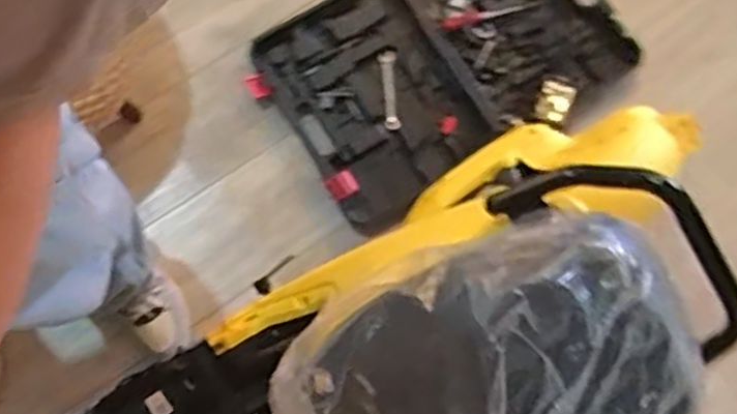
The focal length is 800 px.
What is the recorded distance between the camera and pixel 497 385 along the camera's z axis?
26.99 inches

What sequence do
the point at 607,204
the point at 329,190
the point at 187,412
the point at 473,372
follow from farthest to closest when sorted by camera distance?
the point at 329,190 → the point at 187,412 → the point at 607,204 → the point at 473,372

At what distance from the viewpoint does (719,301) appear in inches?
33.23

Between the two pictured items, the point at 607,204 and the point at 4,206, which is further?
the point at 607,204

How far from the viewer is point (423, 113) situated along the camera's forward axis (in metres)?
1.489

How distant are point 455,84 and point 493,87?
2.84 inches

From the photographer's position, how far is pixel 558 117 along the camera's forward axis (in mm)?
1482

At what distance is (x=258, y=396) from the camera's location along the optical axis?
1.180 metres

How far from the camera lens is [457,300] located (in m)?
0.705

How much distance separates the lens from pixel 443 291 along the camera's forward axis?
2.356 feet

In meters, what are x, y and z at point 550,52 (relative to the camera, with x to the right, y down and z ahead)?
(0.347, -0.302, 1.570)

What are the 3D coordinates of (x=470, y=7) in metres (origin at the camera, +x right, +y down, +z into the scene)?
(0.188, -0.378, 1.517)

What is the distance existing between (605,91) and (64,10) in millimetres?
1362

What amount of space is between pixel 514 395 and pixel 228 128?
3.028ft

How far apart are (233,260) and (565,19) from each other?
78.1 centimetres

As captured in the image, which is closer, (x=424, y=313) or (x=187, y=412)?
(x=424, y=313)

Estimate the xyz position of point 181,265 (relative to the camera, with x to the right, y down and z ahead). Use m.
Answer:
(-0.341, 0.104, 1.432)

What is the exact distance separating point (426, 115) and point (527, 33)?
0.898ft

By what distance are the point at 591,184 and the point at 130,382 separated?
27.82 inches

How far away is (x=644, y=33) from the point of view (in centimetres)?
202.0

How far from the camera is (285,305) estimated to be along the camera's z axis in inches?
43.87

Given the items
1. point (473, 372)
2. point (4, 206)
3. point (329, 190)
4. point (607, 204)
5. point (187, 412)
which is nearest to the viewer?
point (4, 206)
